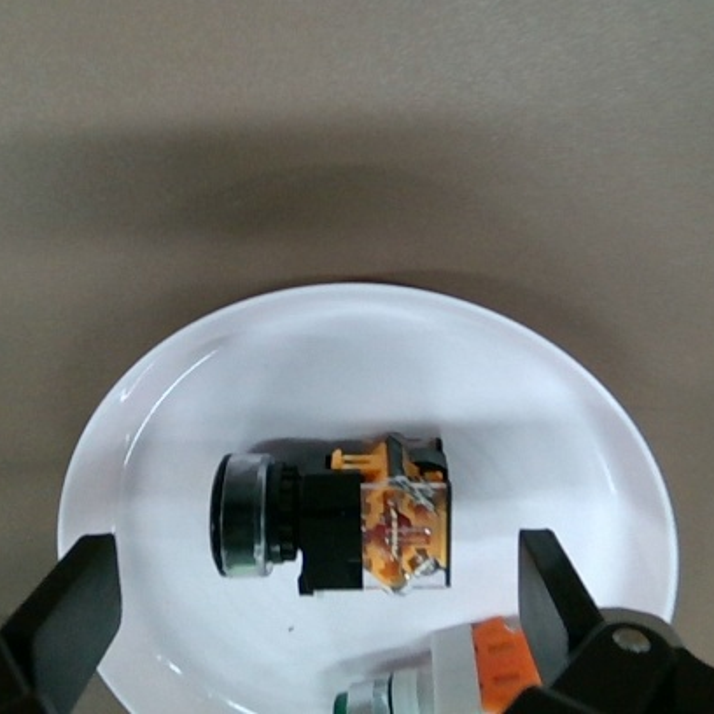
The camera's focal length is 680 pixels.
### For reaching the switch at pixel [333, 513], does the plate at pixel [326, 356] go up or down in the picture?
down

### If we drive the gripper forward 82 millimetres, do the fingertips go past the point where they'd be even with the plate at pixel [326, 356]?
yes

